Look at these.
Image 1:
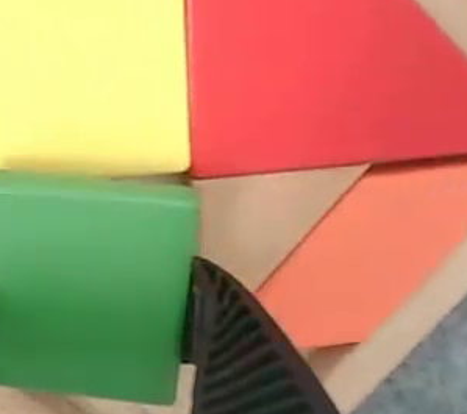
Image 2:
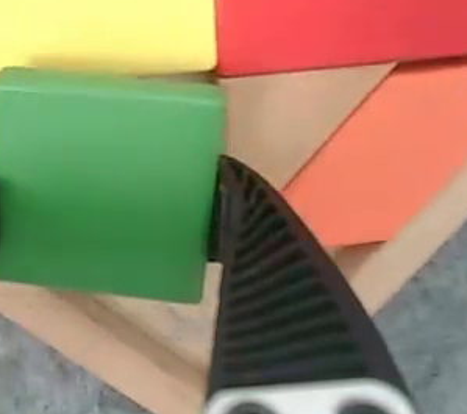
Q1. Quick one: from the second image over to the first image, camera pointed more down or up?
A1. Up.

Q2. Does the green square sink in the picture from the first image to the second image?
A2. No.

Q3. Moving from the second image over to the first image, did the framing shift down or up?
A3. Up.

